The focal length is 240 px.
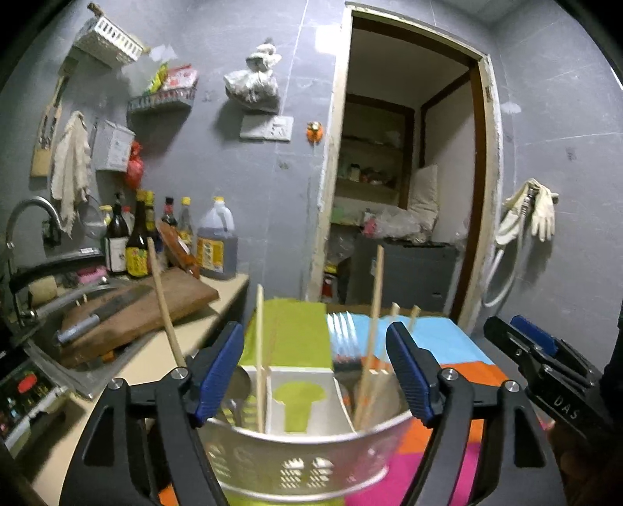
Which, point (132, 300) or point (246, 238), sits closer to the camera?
point (132, 300)

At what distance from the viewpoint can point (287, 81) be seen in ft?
2.145

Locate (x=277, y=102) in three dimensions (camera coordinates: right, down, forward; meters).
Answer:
(-0.115, -0.525, 0.650)

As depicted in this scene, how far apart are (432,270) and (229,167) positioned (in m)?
1.145

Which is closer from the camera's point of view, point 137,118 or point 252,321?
point 252,321

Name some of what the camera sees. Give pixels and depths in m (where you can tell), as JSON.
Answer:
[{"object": "clear plastic fork", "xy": [343, 335]}, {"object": "metal perforated utensil holder", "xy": [296, 463], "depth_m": 0.117}, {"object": "wooden cutting board", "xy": [136, 311], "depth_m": 0.373}, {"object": "cleaver", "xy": [101, 311]}, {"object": "striped cloth", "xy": [440, 339], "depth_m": 0.453}, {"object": "sink tap", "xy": [40, 200]}]

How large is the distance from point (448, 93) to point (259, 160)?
156.2 cm

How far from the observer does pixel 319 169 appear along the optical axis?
0.742 metres

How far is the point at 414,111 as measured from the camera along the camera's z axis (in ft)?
5.737

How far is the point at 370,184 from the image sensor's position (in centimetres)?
201.1

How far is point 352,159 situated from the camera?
1.964m

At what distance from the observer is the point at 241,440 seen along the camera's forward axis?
4.31 inches

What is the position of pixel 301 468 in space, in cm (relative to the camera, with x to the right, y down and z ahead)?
(-0.7, 14.1, 11.9)

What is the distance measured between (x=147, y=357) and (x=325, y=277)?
1.689 metres

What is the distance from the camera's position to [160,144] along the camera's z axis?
67.7 cm

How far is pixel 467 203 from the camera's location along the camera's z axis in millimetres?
1147

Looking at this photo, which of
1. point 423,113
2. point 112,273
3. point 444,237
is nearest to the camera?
point 112,273

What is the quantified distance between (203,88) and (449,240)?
1.544 meters
